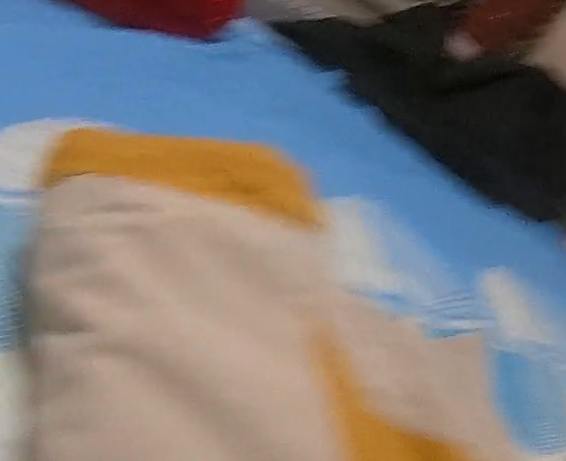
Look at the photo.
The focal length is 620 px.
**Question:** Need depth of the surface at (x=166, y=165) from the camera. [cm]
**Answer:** 35.4

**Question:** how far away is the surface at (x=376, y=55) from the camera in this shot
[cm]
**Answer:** 113.9

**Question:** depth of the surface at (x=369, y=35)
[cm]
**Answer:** 117.4

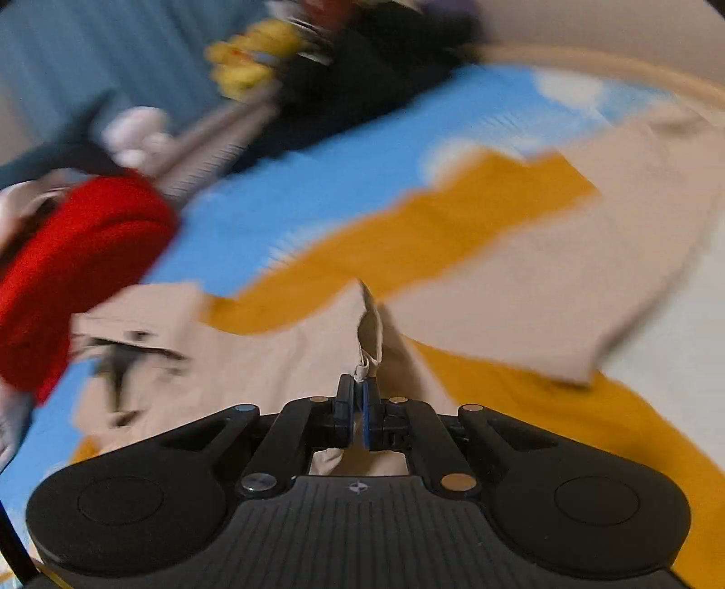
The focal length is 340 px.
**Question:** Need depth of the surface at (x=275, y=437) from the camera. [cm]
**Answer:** 7.5

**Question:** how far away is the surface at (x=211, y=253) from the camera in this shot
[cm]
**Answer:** 51.3

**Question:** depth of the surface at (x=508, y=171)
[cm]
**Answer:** 28.7

